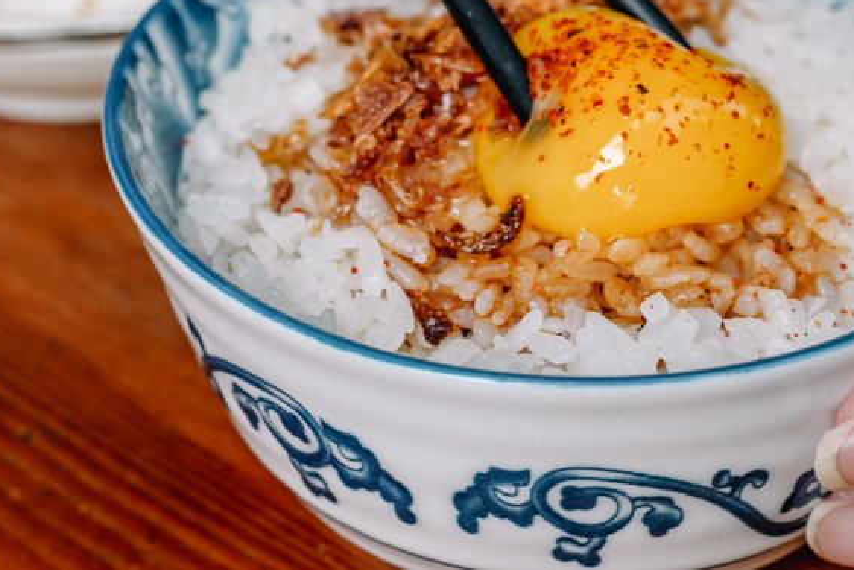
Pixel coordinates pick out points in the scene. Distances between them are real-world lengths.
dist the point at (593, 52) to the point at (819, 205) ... 4cm
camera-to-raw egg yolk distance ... 27cm
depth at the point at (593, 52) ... 28cm
